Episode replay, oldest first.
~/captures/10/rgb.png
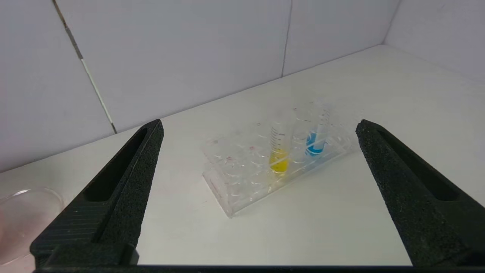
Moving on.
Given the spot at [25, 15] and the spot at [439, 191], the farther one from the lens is the spot at [25, 15].
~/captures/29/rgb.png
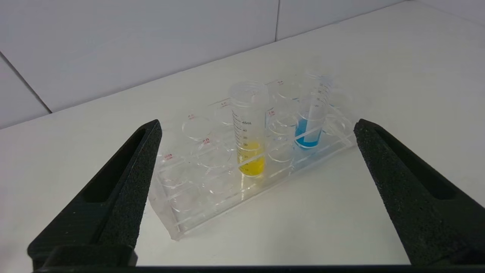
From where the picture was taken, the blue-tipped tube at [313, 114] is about 24 centimeters away.
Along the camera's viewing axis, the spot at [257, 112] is 19 centimeters out.
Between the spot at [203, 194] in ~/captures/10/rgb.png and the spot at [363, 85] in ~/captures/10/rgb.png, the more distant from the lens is the spot at [363, 85] in ~/captures/10/rgb.png.
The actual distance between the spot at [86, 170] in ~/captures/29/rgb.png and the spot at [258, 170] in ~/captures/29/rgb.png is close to 21 centimeters.
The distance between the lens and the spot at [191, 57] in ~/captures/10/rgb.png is 46 centimeters.
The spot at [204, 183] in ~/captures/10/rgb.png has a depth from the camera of 39 centimeters.
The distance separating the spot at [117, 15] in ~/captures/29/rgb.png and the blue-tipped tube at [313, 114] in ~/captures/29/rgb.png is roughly 28 centimeters.
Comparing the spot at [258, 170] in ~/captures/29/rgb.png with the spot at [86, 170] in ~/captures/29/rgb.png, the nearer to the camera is the spot at [258, 170] in ~/captures/29/rgb.png.
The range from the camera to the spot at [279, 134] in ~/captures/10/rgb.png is 32 centimeters.
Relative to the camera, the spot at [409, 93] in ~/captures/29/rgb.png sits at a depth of 38 centimeters.
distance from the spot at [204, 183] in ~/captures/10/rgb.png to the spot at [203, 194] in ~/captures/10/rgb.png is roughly 2 centimeters
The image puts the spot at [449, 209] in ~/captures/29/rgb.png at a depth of 7 centimeters.
